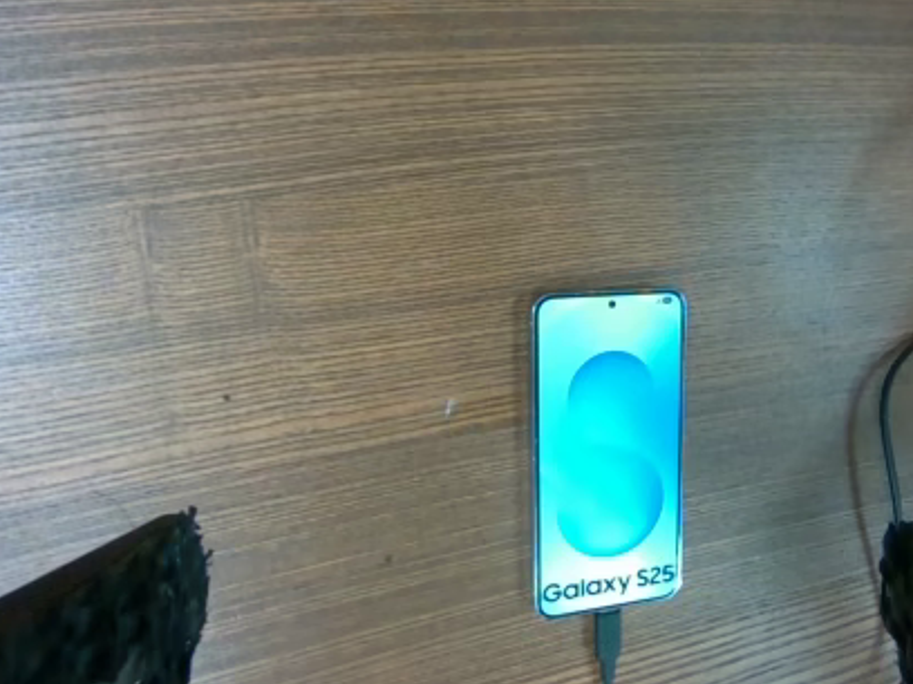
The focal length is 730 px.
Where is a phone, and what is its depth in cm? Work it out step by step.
Position in the image: (609, 336)
Endpoints: (609, 293), (609, 606)
Apparent size = 606 - 293 = 313 px
Real size ≈ 14.3 cm
Depth = focal length * real size / apparent size = 730 * 14.3 / 313 = 33.4 cm
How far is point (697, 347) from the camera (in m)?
0.337
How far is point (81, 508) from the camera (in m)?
0.264
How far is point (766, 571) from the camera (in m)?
0.366
